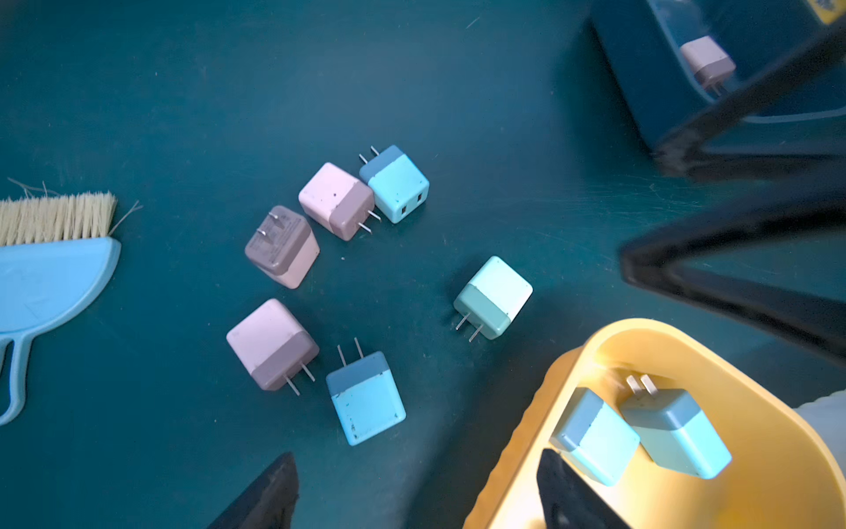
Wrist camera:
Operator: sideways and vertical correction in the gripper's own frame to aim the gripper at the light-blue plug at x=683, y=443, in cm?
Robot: 16.1 cm to the right; 7.5 cm down
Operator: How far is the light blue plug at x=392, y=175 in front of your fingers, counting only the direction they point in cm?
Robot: 17.6 cm
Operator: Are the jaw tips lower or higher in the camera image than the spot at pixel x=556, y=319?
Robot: Lower
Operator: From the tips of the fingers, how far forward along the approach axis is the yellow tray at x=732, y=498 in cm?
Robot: 5.0 cm
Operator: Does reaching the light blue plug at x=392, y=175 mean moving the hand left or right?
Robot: Left
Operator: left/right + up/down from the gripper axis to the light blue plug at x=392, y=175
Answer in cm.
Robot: 2.0 cm to the left; 5.3 cm up
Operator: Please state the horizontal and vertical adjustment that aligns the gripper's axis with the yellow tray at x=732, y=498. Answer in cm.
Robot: 20.7 cm to the right; 11.9 cm down
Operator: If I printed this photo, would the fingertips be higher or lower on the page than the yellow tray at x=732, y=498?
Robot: Higher
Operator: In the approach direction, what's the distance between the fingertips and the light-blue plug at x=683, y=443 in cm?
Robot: 5.6 cm
